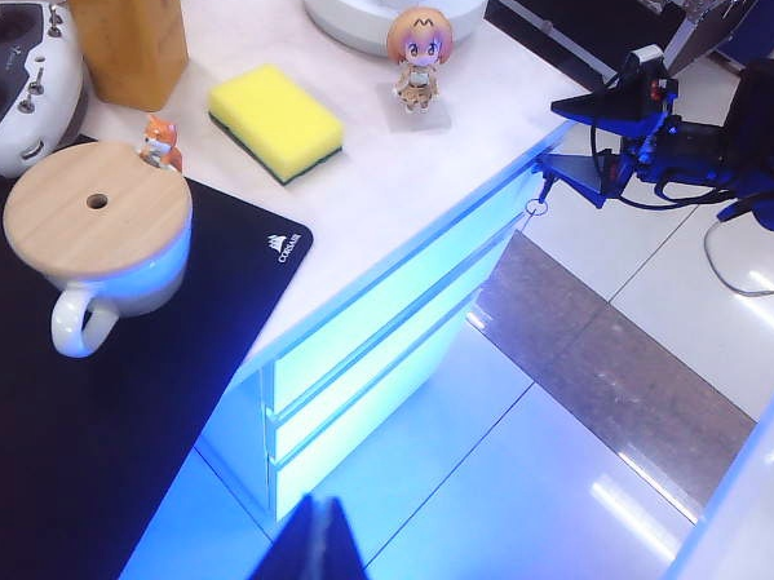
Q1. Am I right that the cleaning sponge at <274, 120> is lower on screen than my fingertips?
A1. No.

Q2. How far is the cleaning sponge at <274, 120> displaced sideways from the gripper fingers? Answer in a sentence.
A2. Compared with the fingertips, the cleaning sponge at <274, 120> sits off to the side by 0.080 metres left.

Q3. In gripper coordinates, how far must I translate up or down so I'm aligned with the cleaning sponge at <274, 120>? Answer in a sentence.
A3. The gripper's vertical error to the cleaning sponge at <274, 120>, expressed in its own frame, is 0.047 metres down.

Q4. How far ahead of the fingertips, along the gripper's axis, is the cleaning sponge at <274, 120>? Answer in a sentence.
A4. The forward offset of the cleaning sponge at <274, 120> from the gripper's fingertips along the approach axis is 0.419 metres.

